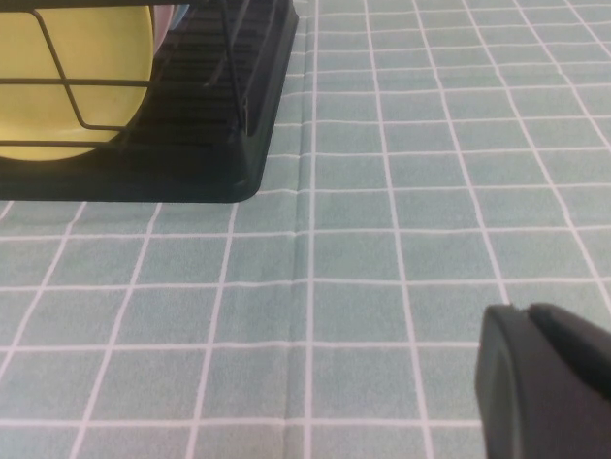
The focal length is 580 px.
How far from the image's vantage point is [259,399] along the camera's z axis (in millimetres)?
248

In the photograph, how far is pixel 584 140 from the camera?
0.388 metres

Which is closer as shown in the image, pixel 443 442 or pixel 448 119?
pixel 443 442

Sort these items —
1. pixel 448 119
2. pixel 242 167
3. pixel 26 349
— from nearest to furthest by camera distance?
pixel 26 349 < pixel 242 167 < pixel 448 119

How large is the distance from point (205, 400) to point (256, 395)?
2.2cm

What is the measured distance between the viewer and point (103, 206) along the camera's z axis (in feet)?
1.180

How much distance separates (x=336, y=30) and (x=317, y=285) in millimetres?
320

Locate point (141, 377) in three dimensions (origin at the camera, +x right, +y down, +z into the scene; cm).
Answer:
(-7.3, 6.6, 26.1)

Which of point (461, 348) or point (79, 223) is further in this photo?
point (79, 223)

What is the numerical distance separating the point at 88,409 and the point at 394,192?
206mm

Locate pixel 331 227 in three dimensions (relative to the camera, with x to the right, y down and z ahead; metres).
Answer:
(0.015, -0.001, 0.334)

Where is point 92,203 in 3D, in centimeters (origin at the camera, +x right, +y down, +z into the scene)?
(-13.1, -1.6, 36.2)

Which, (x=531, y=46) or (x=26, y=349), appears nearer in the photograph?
(x=26, y=349)

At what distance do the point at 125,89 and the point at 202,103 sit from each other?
0.051m

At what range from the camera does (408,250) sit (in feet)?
1.038

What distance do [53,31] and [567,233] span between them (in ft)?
1.079

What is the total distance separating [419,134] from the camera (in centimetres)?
40.4

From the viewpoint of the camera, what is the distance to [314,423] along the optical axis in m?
0.239

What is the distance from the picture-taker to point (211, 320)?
285mm

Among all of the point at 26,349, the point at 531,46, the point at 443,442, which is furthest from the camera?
the point at 531,46

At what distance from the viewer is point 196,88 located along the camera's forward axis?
409 mm

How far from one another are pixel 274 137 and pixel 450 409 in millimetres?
231

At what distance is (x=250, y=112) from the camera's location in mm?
363
